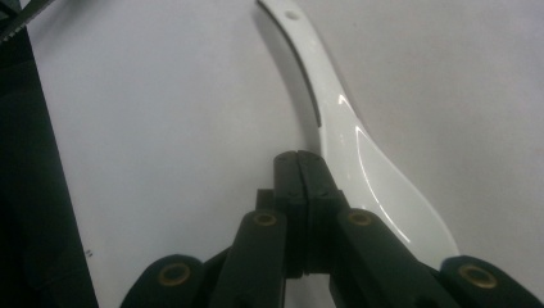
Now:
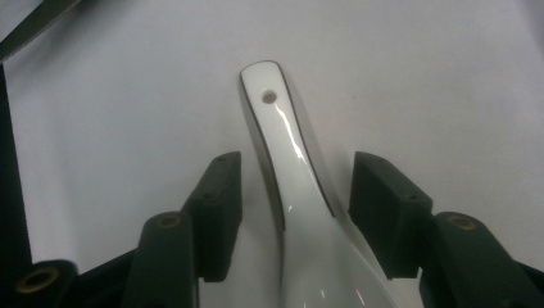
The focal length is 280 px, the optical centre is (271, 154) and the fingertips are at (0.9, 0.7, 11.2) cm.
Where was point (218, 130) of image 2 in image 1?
[236, 66]
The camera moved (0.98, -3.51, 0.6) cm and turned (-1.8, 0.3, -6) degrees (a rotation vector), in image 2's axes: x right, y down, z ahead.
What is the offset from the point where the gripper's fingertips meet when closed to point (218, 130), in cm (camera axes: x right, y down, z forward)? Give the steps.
Same point in image 1: (236, 66)
Lens distortion: small
With the camera's turn undone = (236, 66) rotated by (1.8, -0.3, 6) degrees = (244, 53)
Parallax in y = 53 - 130 = -77 px
Pixels from centre = 53 - 154 = -101 px
Depth = (focal length * move down - pixels from centre * move ahead) / parallax = (280 * (-3.51) - (-101) * 0.6) / (-77) = (-982.8 - (-60.6)) / (-77) = -922.2 / (-77) = 12.0 cm
Right of the camera = (x - centre x) * depth / focal length = (218 - 271) * 12.0 / 280 = -2.3 cm
Down from the camera = (y - centre y) * depth / focal length = (130 - 154) * 12.0 / 280 = -1.0 cm
From the fingertips = (right, down, depth) - fingertips = (-2.3, -1.0, 12.0) - (0.9, 0.7, 11.2) = (-3.2, -1.7, 0.8) cm
Would the fingertips close on that exact spot? maybe
